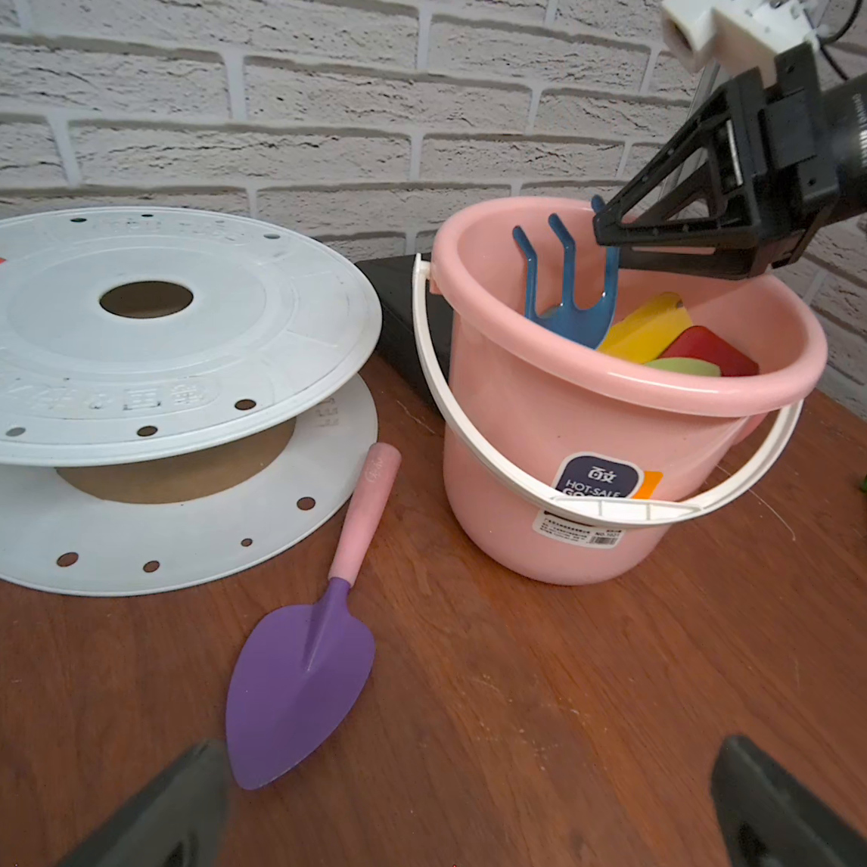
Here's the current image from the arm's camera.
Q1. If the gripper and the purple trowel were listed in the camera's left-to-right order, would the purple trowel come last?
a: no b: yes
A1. a

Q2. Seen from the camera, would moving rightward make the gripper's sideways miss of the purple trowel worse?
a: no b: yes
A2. b

